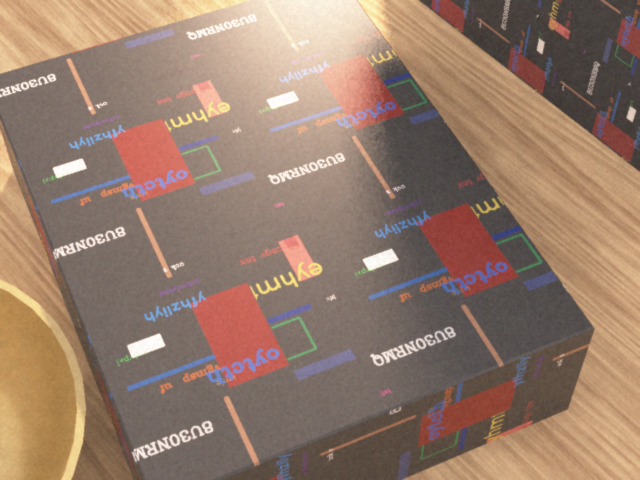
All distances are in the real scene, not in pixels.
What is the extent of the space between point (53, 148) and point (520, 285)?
0.627 feet

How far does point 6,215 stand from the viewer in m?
0.516

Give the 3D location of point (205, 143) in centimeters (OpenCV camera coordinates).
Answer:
(-4.6, -3.9, 46.4)

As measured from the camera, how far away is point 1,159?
1.761 ft

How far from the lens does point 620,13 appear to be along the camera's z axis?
48.9 cm

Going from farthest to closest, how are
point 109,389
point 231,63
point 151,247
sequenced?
point 231,63 > point 151,247 > point 109,389

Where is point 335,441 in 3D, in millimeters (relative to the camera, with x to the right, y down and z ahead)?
(5, 67, 388)

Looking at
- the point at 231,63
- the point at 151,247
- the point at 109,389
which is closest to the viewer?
the point at 109,389

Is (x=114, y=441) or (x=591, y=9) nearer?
(x=114, y=441)

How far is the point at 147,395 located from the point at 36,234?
14.6 cm

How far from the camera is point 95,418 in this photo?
0.452m

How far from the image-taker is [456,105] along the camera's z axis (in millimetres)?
559

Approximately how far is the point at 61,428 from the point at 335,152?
149mm

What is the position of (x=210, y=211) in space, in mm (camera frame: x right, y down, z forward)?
(-42, -11, 442)

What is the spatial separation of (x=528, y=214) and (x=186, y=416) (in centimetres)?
20.1

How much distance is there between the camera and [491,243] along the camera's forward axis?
432mm

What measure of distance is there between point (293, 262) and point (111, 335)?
71mm

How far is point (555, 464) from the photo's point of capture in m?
0.440

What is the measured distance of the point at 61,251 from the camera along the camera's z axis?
43.0cm

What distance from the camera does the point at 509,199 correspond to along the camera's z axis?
0.522 metres

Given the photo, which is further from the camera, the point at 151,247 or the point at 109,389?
the point at 151,247

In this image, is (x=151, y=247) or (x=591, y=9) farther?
(x=591, y=9)

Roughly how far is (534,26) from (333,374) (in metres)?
0.225
